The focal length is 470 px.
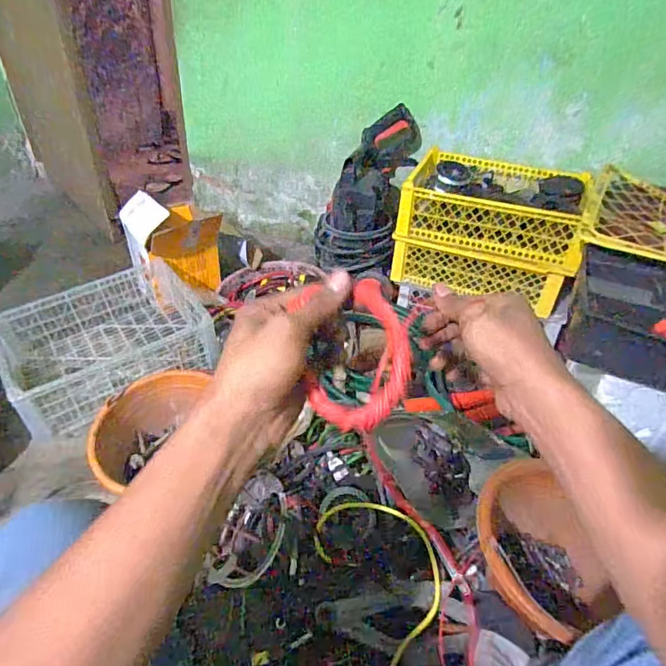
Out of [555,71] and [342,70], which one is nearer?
[555,71]

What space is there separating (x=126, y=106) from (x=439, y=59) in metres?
1.522

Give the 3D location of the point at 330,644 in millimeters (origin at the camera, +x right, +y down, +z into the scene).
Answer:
(-4, 463, 704)

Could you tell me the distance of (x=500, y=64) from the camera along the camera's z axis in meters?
1.169

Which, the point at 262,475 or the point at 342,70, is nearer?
the point at 262,475

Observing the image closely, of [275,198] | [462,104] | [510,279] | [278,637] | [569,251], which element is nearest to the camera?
[278,637]

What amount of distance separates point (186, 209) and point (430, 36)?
778 mm

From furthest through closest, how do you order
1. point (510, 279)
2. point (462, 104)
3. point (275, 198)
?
1. point (275, 198)
2. point (462, 104)
3. point (510, 279)

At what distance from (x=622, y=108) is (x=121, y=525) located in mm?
1254

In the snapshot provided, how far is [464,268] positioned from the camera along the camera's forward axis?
115.5 centimetres

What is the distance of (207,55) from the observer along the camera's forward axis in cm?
141.0

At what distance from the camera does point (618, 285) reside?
2.877 ft

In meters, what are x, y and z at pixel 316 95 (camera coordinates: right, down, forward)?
(-0.049, -0.696, 1.389)

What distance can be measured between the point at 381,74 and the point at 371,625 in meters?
1.273

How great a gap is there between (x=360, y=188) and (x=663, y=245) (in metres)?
0.694

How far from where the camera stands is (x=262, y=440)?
0.295 meters

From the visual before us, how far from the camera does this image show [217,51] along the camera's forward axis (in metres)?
1.401

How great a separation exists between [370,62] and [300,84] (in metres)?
0.226

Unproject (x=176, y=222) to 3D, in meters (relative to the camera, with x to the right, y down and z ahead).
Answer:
(-0.399, -0.280, 1.205)

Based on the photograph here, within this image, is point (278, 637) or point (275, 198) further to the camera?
point (275, 198)

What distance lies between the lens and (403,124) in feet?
4.188

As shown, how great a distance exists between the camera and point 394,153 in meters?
1.317

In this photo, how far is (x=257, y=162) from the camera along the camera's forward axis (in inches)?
60.95
